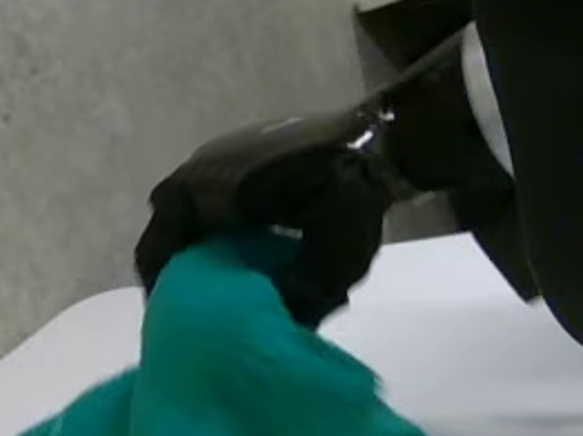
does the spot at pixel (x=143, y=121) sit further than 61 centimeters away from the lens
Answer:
yes
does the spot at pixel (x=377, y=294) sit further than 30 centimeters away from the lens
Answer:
yes
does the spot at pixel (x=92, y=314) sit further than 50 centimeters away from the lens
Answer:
yes
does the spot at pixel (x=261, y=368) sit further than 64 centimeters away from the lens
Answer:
no
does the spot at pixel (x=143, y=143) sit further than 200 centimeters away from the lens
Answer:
no
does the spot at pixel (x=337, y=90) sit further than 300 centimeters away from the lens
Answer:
no
